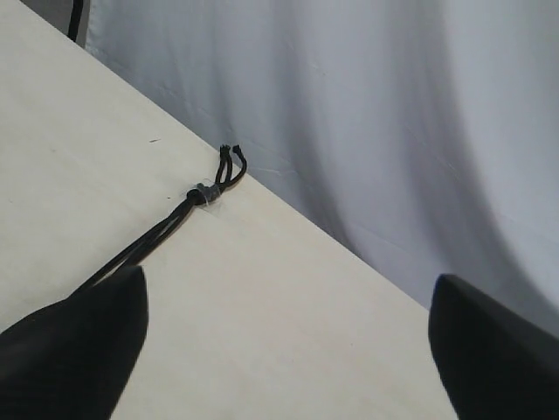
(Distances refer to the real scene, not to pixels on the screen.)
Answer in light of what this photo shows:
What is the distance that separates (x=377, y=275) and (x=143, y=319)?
1.887 feet

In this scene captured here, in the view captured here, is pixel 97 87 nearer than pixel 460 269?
Yes

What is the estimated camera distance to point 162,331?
433 millimetres

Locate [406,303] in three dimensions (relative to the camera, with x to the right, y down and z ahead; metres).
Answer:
(0.188, 0.162, 0.639)

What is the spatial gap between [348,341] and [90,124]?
454 millimetres

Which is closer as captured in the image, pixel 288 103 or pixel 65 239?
pixel 65 239

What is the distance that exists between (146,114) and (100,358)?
63.5 centimetres

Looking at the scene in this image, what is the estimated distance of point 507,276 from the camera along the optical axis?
32.83 inches

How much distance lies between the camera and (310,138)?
92.3 centimetres

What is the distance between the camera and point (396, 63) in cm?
76.4

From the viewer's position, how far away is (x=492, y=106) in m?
0.72

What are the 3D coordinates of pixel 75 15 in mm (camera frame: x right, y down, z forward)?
(-541, -472, 1155)

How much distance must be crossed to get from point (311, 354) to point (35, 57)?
58.7cm

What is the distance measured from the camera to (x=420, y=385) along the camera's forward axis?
53.8cm

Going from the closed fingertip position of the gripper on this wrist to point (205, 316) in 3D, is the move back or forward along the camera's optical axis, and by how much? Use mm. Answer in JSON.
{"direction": "forward", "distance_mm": 348}

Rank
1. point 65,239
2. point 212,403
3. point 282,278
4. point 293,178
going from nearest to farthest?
point 212,403, point 65,239, point 282,278, point 293,178

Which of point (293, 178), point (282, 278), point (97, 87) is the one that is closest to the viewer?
point (282, 278)

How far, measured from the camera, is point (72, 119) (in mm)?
598

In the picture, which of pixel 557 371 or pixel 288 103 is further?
pixel 288 103

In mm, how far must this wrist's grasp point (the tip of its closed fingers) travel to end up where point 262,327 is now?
390

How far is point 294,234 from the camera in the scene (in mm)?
636

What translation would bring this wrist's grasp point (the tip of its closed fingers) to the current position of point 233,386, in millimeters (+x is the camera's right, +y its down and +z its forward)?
(-46, 156, 306)

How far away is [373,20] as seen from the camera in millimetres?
751

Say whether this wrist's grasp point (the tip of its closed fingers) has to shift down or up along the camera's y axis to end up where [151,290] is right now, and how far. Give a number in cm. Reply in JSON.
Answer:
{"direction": "down", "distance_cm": 7.0}

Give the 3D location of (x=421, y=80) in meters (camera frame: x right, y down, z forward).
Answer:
(0.250, -0.197, 0.759)

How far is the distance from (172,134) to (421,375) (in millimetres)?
491

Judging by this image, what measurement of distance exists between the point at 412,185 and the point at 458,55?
0.26 meters
